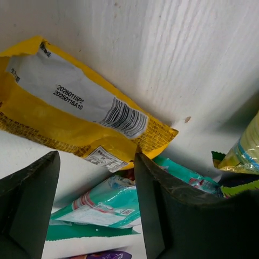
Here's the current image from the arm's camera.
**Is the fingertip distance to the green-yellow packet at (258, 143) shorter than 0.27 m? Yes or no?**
Yes

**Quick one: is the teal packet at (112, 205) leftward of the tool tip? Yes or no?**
No

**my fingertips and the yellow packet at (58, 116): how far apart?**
Roughly 0.05 m

